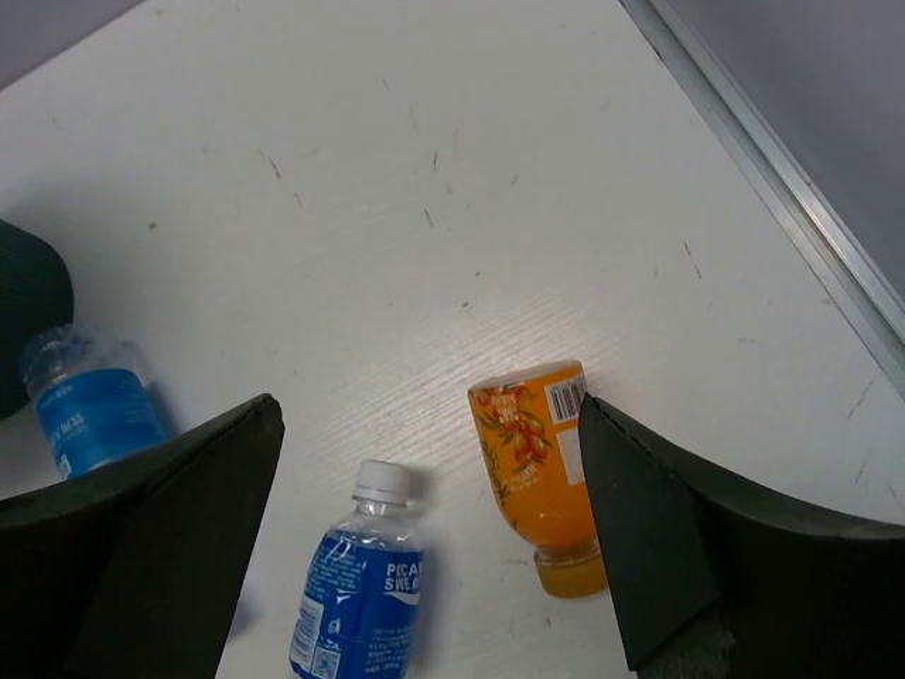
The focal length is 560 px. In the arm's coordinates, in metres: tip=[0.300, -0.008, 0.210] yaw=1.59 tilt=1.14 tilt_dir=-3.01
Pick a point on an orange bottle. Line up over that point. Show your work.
Orange bottle: pixel (536, 459)
Where the gripper would land: (505, 443)
Offset right in the image ≈ 0.015 m
Offset up in the image ≈ -0.007 m
Image right, in the arm's axes = (cos(yaw), sin(yaw)) = (cos(1.59), sin(1.59)) = (-0.019, 1.000)
Image up, in the arm's axes = (-sin(yaw), cos(yaw)) = (-1.000, -0.019)
Move = offset right × image right + offset up × image up = 0.015 × (-0.019, 1.000) + (-0.007) × (-1.000, -0.019) = (0.007, 0.015) m
Target = tip + move = (0.300, -0.008) + (0.007, 0.015) = (0.307, 0.007) m
Length of the move = √(0.007² + 0.015²) = 0.017 m
Lined up to begin with (within 0.02 m)? 0.017 < 0.02, so yes
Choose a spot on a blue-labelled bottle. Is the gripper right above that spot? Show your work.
Blue-labelled bottle: pixel (361, 596)
Where the gripper would land: (505, 443)
Offset right in the image ≈ -0.076 m
Offset up in the image ≈ -0.076 m
Image right, in the arm's axes = (cos(yaw), sin(yaw)) = (cos(1.59), sin(1.59)) = (-0.019, 1.000)
Image up, in the arm's axes = (-sin(yaw), cos(yaw)) = (-1.000, -0.019)
Move = offset right × image right + offset up × image up = -0.076 × (-0.019, 1.000) + (-0.076) × (-1.000, -0.019) = (0.077, -0.075) m
Target = tip + move = (0.300, -0.008) + (0.077, -0.075) = (0.377, -0.083) m
Length of the move = √(0.077² + (-0.075)²) = 0.107 m
Lined up (within 0.02 m)? 0.107 ≥ 0.02, so no
